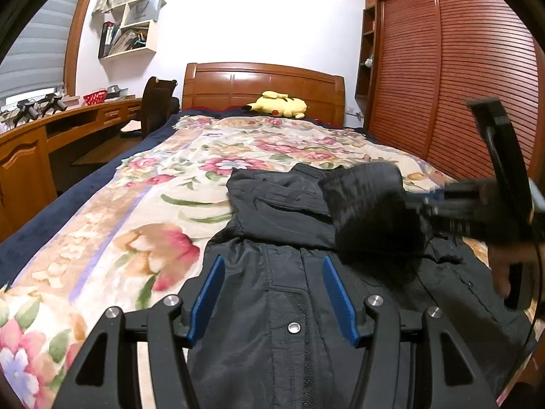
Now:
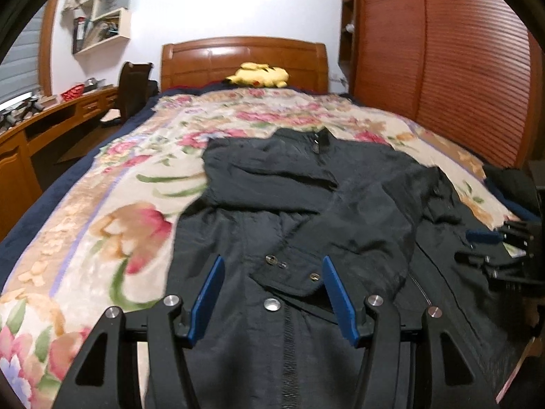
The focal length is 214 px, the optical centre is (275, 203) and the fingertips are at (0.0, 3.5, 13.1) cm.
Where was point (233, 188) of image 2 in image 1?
[258, 221]
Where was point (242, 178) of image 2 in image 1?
[266, 212]
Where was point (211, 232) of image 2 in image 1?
[239, 261]
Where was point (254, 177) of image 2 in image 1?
[277, 211]
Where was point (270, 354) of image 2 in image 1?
[292, 369]
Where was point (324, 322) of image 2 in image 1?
[338, 342]
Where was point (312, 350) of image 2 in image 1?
[328, 366]
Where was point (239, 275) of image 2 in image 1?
[264, 302]
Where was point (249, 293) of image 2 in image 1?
[273, 317]
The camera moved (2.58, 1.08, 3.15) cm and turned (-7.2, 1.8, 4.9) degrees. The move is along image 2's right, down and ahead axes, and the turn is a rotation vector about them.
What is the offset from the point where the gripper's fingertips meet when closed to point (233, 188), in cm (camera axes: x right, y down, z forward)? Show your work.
In image 1: (258, 221)
Lens distortion: small
Without the rotation = (258, 221) rotated by (7.2, -1.8, -4.9) degrees = (252, 196)
Shift in x = 252 - 233 = 19 px
Pixels from centre = 252 - 275 = -23 px
Depth = (focal length · move right - pixels from centre · move ahead) / shift = (214 · 2.58 - (-23) · 3.15) / 19 = (552.12 - (-72.45)) / 19 = 624.57 / 19 = 32.9 cm
Right of the camera = (x - centre x) · depth / focal length = (233 - 275) · 32.9 / 214 = -6.5 cm
Down from the camera = (y - centre y) · depth / focal length = (188 - 203) · 32.9 / 214 = -2.3 cm
Offset = (right, down, depth) - fingertips = (-6.5, -2.3, 32.9) - (0.0, 3.5, 13.1) = (-6.5, -5.8, 19.8) cm
If I closed now, would that point be between the fingertips? no
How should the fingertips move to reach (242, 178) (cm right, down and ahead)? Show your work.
In image 1: (266, 212)
Lens distortion: small
Without the rotation = (266, 212) rotated by (7.2, -1.8, -4.9) degrees = (259, 186)
Shift in x = 259 - 242 = 17 px
Pixels from centre = 259 - 275 = -16 px
Depth = (focal length · move right - pixels from centre · move ahead) / shift = (214 · 2.58 - (-16) · 3.15) / 17 = (552.12 - (-50.4)) / 17 = 602.52 / 17 = 35.4 cm
Right of the camera = (x - centre x) · depth / focal length = (242 - 275) · 35.4 / 214 = -5.5 cm
Down from the camera = (y - centre y) · depth / focal length = (178 - 203) · 35.4 / 214 = -4.1 cm
Offset = (right, down, depth) - fingertips = (-5.5, -4.1, 35.4) - (0.0, 3.5, 13.1) = (-5.5, -7.6, 22.3) cm
If I closed now, would that point be between the fingertips? no
